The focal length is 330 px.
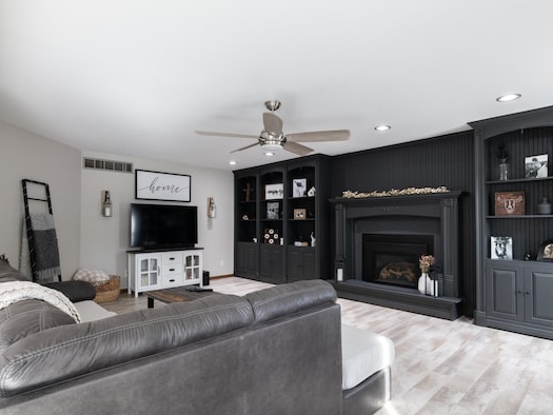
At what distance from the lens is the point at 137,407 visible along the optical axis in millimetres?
1050

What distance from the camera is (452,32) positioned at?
83.0 inches

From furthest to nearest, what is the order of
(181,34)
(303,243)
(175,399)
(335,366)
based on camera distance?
1. (303,243)
2. (181,34)
3. (335,366)
4. (175,399)

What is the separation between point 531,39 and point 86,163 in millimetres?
5686

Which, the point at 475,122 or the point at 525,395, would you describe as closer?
the point at 525,395

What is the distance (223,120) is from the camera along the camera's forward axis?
3766mm

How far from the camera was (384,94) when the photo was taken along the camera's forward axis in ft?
10.2

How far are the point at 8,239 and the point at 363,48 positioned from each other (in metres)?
4.40

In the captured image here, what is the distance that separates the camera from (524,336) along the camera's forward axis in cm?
356

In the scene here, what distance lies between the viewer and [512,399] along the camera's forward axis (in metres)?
2.27

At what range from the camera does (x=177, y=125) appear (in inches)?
157

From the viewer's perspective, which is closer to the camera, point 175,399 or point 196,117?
point 175,399

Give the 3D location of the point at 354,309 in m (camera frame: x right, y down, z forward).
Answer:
(1.10, 1.44, 4.68)

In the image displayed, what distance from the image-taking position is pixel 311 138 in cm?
319

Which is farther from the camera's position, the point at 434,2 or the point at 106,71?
the point at 106,71

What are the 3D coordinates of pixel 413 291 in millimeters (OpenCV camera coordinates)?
(1938, 1191, 4700)

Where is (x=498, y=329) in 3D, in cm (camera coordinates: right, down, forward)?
(254, 139, 378)

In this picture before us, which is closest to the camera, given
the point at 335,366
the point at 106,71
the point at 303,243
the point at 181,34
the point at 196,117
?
the point at 335,366

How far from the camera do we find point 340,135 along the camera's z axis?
3.16 m

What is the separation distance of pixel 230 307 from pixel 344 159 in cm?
486

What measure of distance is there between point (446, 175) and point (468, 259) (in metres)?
1.18

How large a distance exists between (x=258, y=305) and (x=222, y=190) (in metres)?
5.95

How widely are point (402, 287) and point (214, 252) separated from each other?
3.87 m
